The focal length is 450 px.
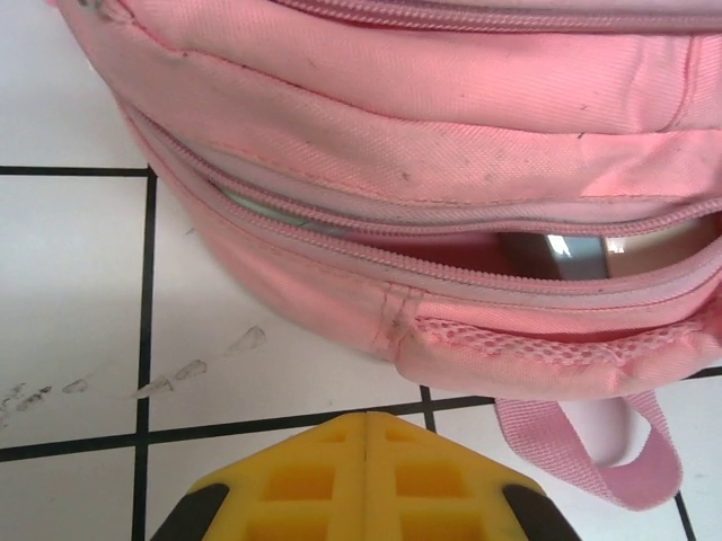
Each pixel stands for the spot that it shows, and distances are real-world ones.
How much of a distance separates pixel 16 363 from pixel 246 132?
0.371 ft

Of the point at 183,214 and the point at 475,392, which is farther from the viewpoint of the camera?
the point at 183,214

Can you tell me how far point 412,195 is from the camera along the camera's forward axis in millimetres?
105

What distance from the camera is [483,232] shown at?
0.13 metres

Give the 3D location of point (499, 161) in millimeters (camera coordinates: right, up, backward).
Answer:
(33, 26, -104)

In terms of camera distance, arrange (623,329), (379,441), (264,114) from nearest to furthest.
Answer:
(379,441) → (264,114) → (623,329)

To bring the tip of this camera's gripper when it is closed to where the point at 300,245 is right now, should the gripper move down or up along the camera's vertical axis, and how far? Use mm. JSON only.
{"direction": "up", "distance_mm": 42}

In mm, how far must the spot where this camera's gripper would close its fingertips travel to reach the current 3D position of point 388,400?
73

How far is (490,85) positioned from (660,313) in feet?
0.26

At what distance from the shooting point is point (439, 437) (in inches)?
3.10

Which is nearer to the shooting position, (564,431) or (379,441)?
(379,441)

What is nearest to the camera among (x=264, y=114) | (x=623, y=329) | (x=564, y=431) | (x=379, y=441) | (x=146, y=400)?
(x=379, y=441)

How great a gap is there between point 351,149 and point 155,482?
0.396ft

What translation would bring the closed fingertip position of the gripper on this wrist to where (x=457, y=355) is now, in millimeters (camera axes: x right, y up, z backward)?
(25, 12, -27)

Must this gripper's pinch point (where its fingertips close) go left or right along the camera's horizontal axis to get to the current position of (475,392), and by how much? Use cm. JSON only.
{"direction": "right", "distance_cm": 3.3}

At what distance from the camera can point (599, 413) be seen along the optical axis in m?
0.18

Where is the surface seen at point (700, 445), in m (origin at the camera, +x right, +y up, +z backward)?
(0.145, -0.073, -0.187)

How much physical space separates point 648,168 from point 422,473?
0.315 feet

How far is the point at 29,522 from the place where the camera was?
0.428 ft

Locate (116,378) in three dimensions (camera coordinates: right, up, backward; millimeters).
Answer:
(-81, -35, -148)

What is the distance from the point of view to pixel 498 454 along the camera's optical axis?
0.552 feet

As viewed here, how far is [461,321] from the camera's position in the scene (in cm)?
12.1

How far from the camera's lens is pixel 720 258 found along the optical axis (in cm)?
11.4

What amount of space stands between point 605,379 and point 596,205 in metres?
0.05

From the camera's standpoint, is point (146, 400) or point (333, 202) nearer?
point (333, 202)

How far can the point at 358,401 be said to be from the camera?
0.534 ft

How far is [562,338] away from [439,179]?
0.06 metres
